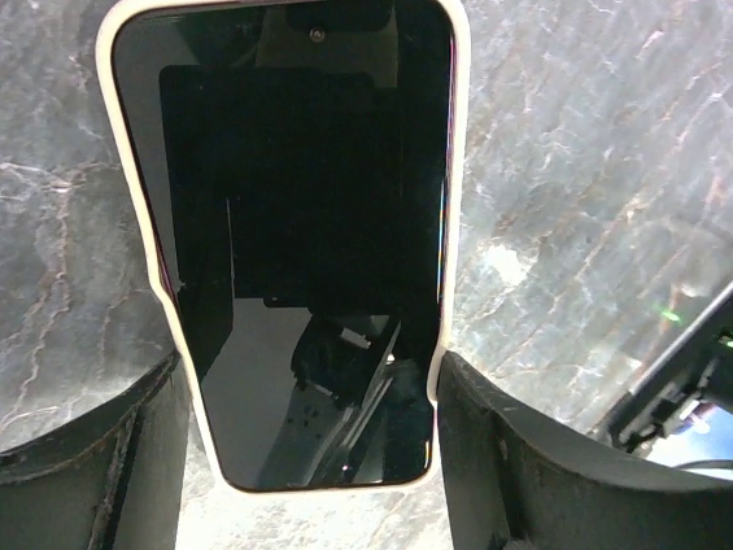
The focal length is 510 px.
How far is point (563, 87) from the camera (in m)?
0.180
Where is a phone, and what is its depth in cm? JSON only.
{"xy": [287, 121], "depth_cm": 10.6}
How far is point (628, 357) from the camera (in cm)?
31.6
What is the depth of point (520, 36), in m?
0.161
